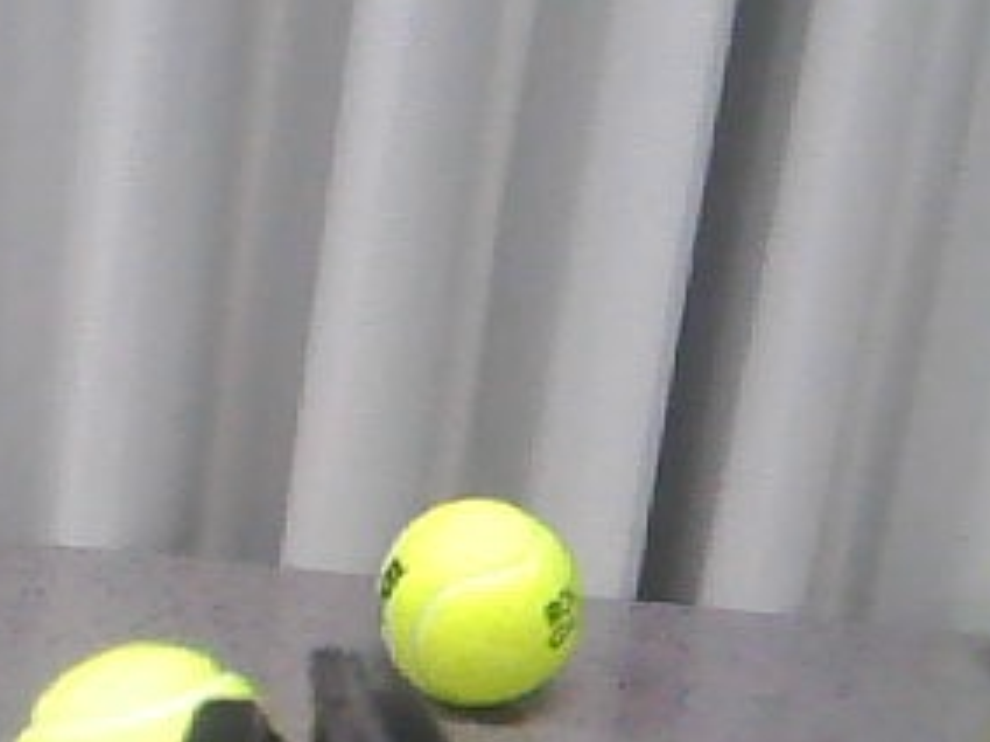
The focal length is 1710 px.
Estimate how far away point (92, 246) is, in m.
0.670
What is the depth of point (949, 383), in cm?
72.3
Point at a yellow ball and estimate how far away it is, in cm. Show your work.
Position in the image: (481, 589)
Opposite edges: (479, 498), (479, 705)
Span in the image = 705 - 498 = 207 px
Actual span: about 6.8 cm
Distance = focal length * actual span / span in the image = 1710 * 6.8 / 207 = 56.2 cm
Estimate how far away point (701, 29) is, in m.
0.658
